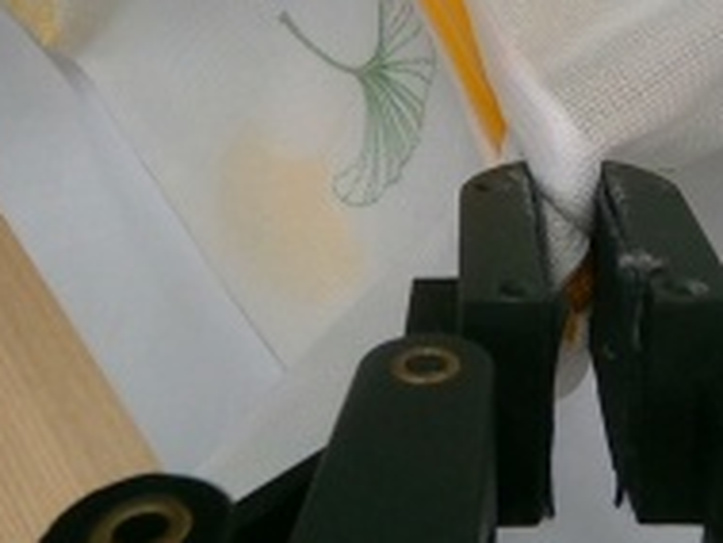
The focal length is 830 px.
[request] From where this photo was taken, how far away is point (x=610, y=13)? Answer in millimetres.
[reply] around 121 mm
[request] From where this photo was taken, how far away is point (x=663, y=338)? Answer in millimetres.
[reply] around 73 mm
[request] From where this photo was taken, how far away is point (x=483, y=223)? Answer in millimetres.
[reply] around 92 mm
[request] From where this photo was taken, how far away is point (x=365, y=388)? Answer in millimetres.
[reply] around 71 mm
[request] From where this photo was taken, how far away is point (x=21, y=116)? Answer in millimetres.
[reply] around 253 mm
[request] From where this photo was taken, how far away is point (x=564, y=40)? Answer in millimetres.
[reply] around 119 mm
